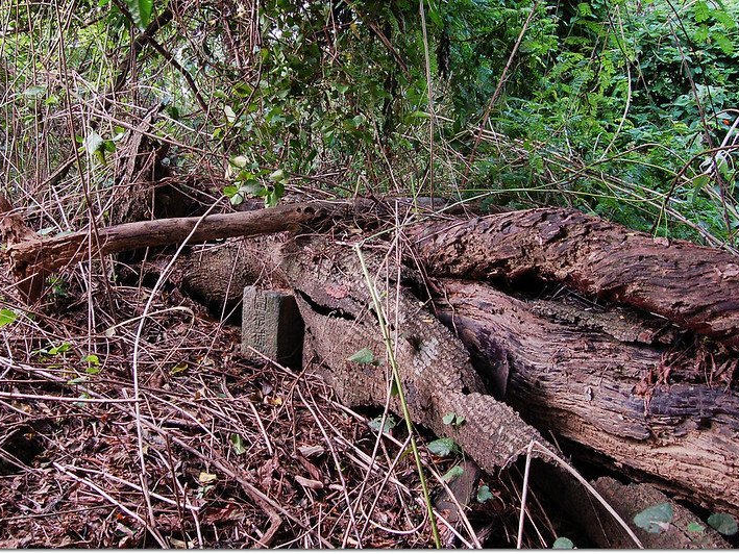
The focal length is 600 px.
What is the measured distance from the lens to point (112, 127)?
2.70 meters

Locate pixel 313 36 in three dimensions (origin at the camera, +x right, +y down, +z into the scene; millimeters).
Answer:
(-251, -1070, 2689)

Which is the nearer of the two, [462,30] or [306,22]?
[306,22]

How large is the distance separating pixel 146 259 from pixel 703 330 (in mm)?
2448

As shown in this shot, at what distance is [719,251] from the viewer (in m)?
1.69

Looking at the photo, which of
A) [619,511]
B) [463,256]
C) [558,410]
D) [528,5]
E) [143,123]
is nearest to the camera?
[619,511]

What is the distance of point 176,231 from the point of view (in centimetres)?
253

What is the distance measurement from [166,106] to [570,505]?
2.55 metres

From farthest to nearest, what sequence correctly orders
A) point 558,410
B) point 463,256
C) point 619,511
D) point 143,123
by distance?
1. point 143,123
2. point 463,256
3. point 558,410
4. point 619,511

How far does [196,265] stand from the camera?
9.68ft

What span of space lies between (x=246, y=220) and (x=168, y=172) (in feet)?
2.76

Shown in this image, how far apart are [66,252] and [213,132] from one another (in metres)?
0.96

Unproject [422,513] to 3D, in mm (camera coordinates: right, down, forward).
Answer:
(154, 690, 1763)

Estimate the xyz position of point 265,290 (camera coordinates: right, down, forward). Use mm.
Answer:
(-451, 56, 2608)

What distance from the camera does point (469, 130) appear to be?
306cm

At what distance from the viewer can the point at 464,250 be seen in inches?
87.6

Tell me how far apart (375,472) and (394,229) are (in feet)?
3.05

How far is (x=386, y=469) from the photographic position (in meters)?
1.95

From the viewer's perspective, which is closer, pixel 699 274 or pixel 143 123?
pixel 699 274

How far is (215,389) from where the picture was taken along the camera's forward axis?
7.62ft

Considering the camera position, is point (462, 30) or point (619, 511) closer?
point (619, 511)

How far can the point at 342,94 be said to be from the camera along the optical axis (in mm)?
2869

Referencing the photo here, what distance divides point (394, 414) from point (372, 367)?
19cm
